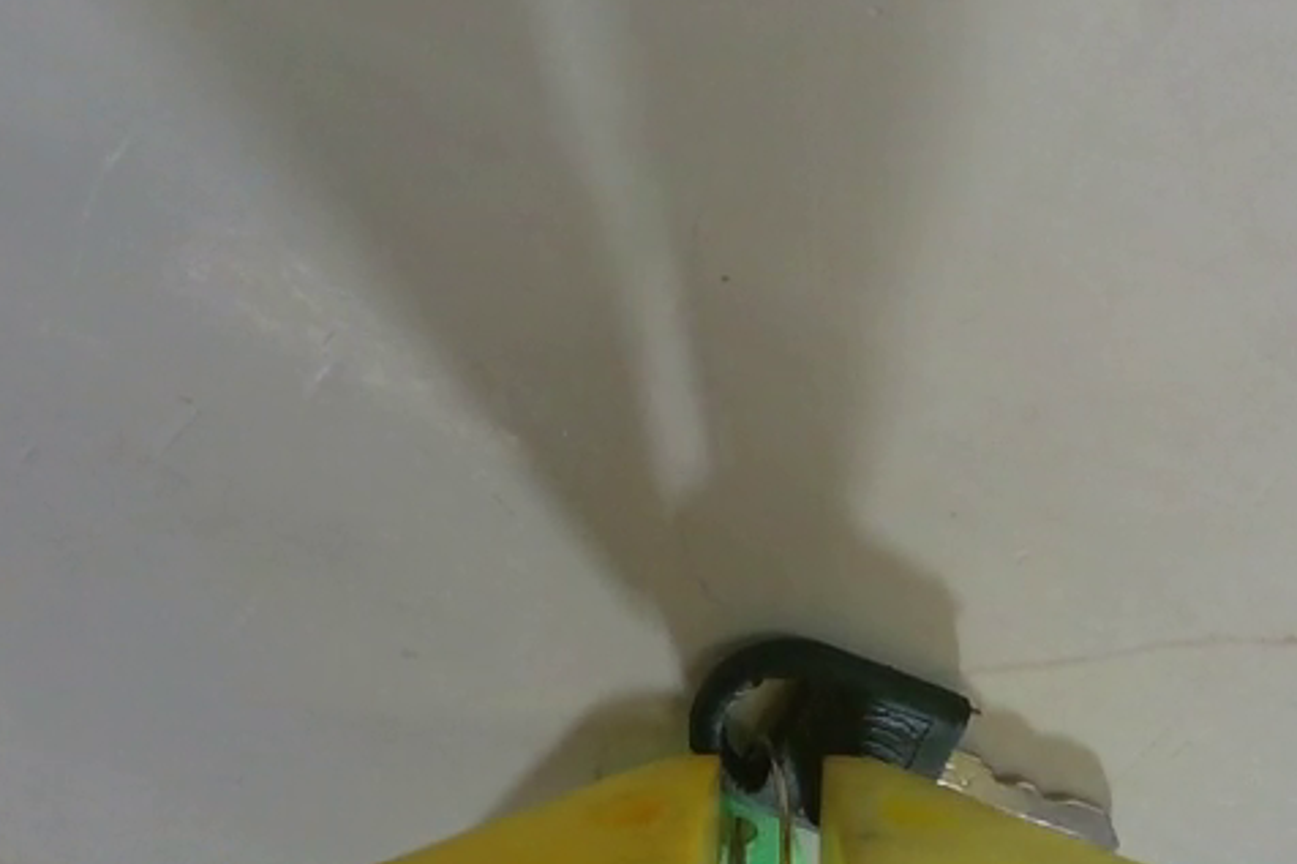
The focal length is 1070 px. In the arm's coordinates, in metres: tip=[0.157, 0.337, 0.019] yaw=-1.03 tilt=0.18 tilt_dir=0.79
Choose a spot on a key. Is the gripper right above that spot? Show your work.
Key: pixel (851, 704)
Spot straight below the gripper: (774, 787)
Error right in the picture ≈ 0.007 m
Error up in the picture ≈ 0.010 m
Picture right, in the arm's axes = (cos(yaw), sin(yaw)) = (cos(-1.03), sin(-1.03)) = (0.515, -0.857)
Picture up, in the arm's axes = (-sin(yaw), cos(yaw)) = (0.857, 0.515)
Move = error right * picture right + error up * picture up = 0.007 * (0.515, -0.857) + 0.010 * (0.857, 0.515) = (0.012, -0.001) m
New position = tip + move = (0.157, 0.337) + (0.012, -0.001) = (0.169, 0.336) m
Distance to move = sqrt(0.012^2 + (-0.001)^2) = 0.012 m
Lined up (within 0.02 m)? 0.012 < 0.02, so yes
